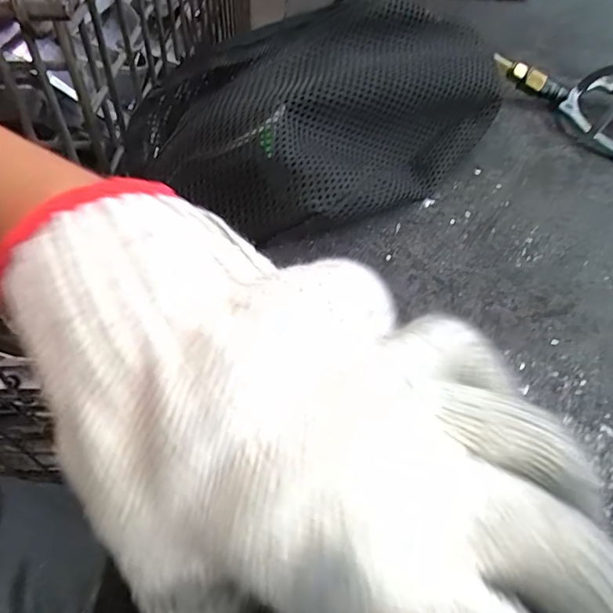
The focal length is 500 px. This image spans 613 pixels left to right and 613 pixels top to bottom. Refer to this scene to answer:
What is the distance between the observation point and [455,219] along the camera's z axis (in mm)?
299

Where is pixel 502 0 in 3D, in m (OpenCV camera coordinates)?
(0.202, -0.316, 0.516)

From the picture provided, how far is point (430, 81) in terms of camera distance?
0.312 metres

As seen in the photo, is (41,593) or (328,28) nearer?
(41,593)

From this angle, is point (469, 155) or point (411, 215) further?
point (469, 155)

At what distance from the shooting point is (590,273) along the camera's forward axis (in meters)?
0.277

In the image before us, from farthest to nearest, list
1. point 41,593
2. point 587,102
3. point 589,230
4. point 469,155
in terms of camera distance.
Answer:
point 587,102 → point 469,155 → point 589,230 → point 41,593

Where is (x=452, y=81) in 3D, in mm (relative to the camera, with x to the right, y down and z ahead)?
(92, -141, 313)

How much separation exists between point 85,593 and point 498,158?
0.358m

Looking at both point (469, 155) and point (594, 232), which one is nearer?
point (594, 232)

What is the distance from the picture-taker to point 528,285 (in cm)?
27.1

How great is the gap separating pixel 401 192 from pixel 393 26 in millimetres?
117

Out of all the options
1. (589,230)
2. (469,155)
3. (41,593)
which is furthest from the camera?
(469,155)

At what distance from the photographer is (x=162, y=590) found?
0.385 ft

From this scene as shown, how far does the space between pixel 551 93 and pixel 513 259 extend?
18.5cm

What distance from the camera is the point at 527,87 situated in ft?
1.257

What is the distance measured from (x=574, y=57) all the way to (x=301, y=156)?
32.9cm

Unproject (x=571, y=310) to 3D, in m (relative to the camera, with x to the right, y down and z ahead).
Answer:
(0.138, 0.002, 0.260)

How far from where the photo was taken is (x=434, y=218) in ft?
0.994

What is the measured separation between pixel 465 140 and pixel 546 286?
4.51 inches

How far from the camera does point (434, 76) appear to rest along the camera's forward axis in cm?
31.3

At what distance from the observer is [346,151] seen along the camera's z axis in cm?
27.9

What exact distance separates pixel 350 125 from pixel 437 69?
77 millimetres
